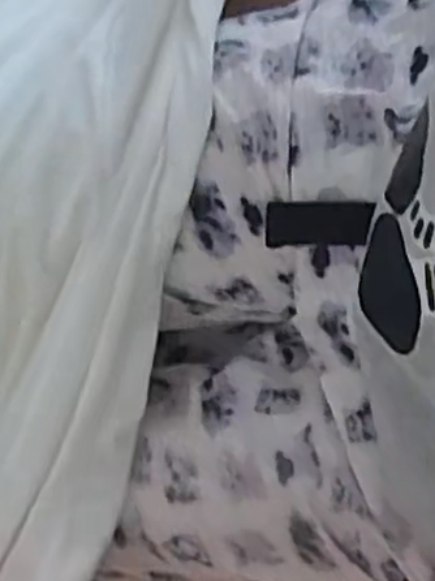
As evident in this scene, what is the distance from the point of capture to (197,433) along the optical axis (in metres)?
0.50

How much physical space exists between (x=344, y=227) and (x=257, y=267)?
0.06 m

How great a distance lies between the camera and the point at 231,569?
505 mm

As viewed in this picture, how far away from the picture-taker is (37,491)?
1.572 feet

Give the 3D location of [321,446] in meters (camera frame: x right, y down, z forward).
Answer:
(0.055, 0.083, 0.477)

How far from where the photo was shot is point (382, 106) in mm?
447

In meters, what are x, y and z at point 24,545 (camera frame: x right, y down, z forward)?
(-0.107, 0.139, 0.480)

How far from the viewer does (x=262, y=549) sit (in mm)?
495

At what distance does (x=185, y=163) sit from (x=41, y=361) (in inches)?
5.29

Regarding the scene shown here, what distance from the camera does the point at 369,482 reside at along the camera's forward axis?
0.46m

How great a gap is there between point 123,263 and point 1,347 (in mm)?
83

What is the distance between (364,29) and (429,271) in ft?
0.59

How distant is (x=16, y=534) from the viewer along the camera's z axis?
482mm

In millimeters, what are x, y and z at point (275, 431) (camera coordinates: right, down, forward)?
(31, 78, 490)

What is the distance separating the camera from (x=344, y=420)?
0.47 m

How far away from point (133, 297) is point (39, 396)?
0.07m

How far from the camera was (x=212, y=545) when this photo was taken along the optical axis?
502 mm

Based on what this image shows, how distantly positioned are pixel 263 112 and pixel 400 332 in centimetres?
15.2
